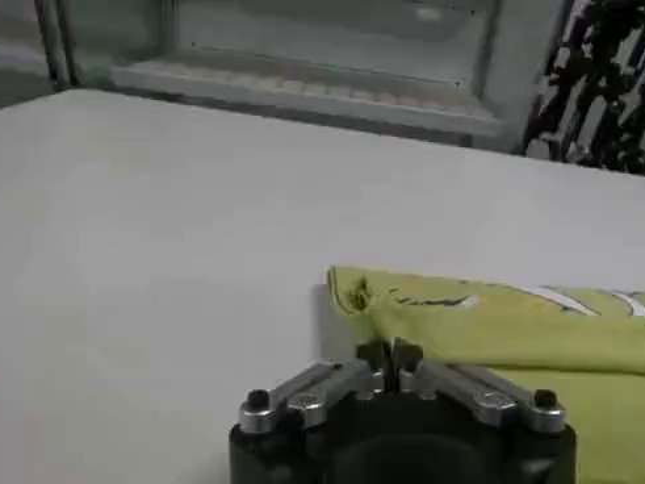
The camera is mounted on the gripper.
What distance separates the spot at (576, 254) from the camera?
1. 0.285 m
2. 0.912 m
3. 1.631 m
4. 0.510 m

1

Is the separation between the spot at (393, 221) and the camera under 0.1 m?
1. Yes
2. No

2

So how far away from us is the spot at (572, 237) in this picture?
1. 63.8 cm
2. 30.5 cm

2

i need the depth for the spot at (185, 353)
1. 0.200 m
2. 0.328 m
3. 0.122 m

1

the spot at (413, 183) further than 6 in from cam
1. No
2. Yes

2

